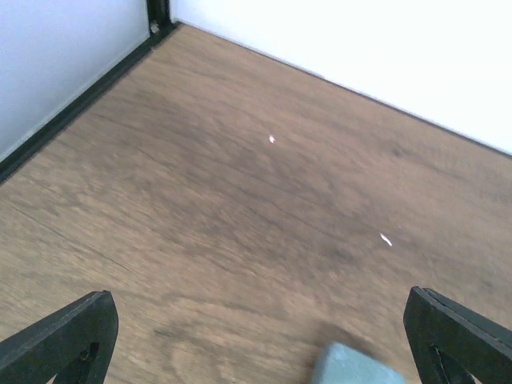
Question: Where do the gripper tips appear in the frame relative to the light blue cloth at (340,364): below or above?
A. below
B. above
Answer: B

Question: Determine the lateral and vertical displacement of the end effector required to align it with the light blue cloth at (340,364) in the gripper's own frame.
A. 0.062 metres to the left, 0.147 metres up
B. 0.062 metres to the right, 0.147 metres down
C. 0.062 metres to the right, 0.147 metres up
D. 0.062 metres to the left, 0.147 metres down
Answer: B

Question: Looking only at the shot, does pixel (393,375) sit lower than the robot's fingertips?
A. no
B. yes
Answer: B

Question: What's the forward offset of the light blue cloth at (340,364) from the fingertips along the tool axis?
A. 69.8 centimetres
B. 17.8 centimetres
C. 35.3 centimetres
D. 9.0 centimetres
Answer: D

